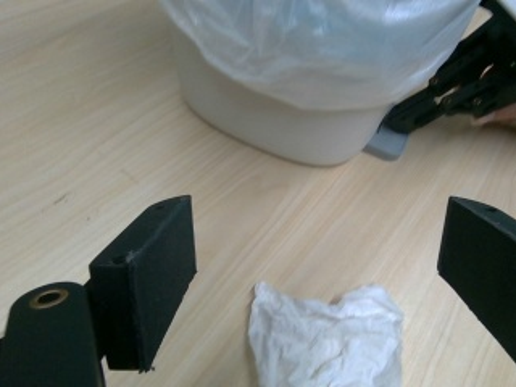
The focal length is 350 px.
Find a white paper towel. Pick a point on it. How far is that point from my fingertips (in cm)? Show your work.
Where the fingertips would meet: at (316, 216), depth ≈ 11.4 cm
White paper towel: at (323, 344), depth ≈ 21.7 cm
Forward = object depth − fingertip depth = 21.7 − 11.4 = 10.3 cm
Right of the fingertips ≈ 1.3 cm
Down from the fingertips ≈ 8.6 cm
Total distance = √(forward² + right² + down²) = √(10.3² + 1.3² + 8.6²) = 13.5 cm
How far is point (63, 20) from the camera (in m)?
0.347
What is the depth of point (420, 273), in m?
0.258
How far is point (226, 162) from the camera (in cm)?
28.4
